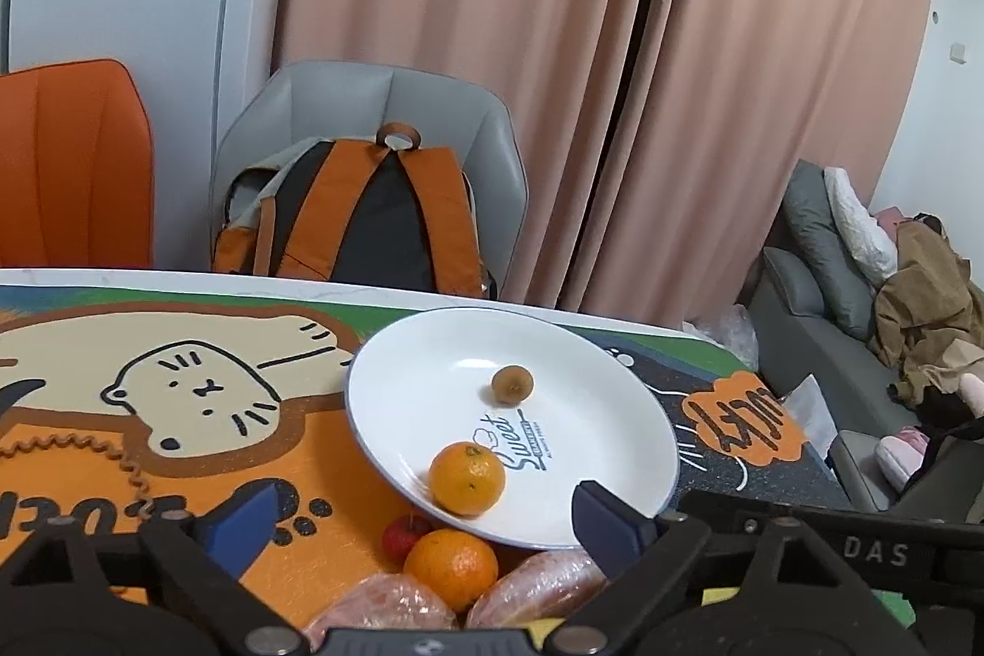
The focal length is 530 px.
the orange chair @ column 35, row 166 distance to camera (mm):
696
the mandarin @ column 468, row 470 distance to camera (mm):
254
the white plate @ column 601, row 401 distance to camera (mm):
350
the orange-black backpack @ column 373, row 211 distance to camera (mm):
657
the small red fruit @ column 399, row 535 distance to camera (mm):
241
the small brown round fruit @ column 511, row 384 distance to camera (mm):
342
